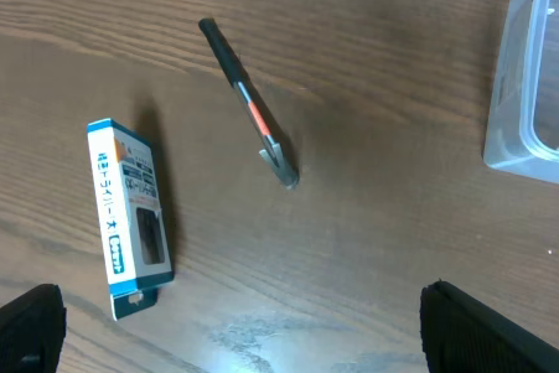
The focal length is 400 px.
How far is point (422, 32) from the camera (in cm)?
36.9
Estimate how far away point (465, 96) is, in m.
0.352
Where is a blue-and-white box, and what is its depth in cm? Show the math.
Pixel: (120, 151)
Endpoints: (116, 123), (144, 307)
Apparent span = √((144 − 116)² + (307 − 123)²) = 186 px
True span ≈ 15.1 cm
Distance from the camera = focal length × true span / apparent span = 400 × 15.1 / 186 = 32.5 cm
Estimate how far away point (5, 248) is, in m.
0.389
